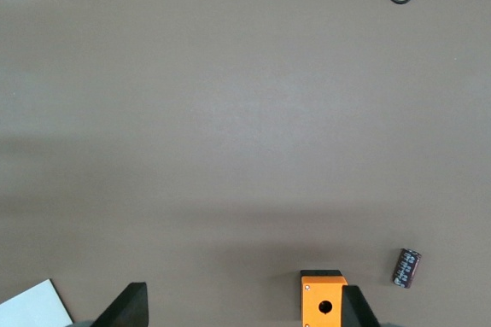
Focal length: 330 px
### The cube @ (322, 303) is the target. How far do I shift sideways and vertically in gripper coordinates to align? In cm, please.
right 10.0 centimeters, down 19.4 centimeters

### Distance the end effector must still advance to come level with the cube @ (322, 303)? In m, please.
0.350 meters

